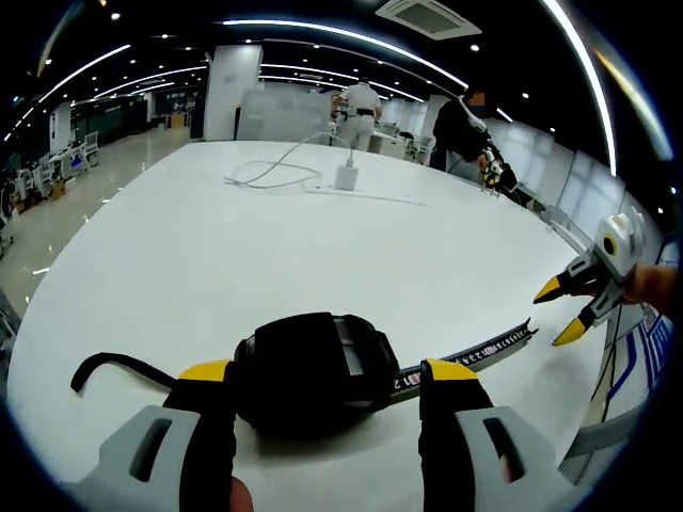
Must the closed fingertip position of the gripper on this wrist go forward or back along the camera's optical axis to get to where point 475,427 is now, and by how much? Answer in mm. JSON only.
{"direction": "back", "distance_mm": 68}

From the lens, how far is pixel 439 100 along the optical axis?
4612mm

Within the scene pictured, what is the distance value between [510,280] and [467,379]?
1.202 ft

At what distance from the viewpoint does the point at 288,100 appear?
0.862m

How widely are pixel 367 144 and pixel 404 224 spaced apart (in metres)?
2.739

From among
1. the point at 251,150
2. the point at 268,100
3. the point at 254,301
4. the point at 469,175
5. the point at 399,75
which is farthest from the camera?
the point at 399,75

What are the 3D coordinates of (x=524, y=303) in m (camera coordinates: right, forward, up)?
(0.319, 0.278, -0.073)

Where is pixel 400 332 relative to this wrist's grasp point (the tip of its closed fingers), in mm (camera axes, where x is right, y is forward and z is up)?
(59, 88, -11)

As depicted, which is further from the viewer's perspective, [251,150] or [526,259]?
[251,150]

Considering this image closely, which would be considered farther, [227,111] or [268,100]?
[227,111]

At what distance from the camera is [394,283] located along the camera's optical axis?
0.260 metres

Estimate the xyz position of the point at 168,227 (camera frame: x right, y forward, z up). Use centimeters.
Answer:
(-24.3, 26.0, 4.7)

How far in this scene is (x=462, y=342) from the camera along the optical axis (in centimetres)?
20.1

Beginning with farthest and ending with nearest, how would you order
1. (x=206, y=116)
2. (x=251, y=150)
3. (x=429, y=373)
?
1. (x=206, y=116)
2. (x=251, y=150)
3. (x=429, y=373)

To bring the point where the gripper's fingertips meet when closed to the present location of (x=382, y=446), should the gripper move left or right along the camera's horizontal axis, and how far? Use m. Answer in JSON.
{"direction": "right", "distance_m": 0.029}

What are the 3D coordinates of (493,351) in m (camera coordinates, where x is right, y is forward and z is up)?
(0.169, 0.184, -0.098)

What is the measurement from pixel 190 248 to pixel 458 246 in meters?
0.431

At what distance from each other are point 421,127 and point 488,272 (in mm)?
6568

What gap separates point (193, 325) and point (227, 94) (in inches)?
188.34

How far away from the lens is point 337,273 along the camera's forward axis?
0.256 m

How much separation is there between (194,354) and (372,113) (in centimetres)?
300.0

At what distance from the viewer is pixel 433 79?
376.1cm

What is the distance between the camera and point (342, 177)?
0.457 meters

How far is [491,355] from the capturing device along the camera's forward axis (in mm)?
178

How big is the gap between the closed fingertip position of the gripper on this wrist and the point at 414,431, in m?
0.088

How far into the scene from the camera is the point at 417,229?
0.395m

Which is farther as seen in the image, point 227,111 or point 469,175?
point 227,111
